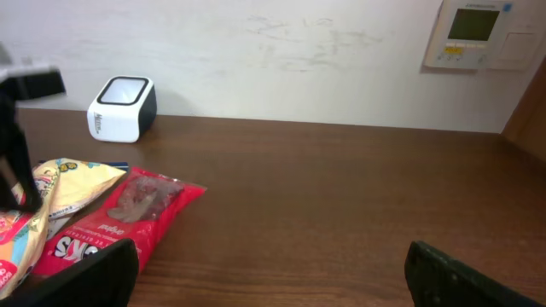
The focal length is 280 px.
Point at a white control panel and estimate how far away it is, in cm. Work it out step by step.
Location: (475, 33)
Opposite edges: (433, 32), (506, 35)
Size in the image = sqrt((506 - 433)^2 + (35 - 32)^2) = 73 px
Physical size: about 14.7 cm
Distance from the camera = focal length * physical size / size in the image = 280 * 14.7 / 73 = 56.4 cm
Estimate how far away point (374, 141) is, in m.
0.576
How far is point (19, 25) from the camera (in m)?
0.532
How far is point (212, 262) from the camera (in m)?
0.291
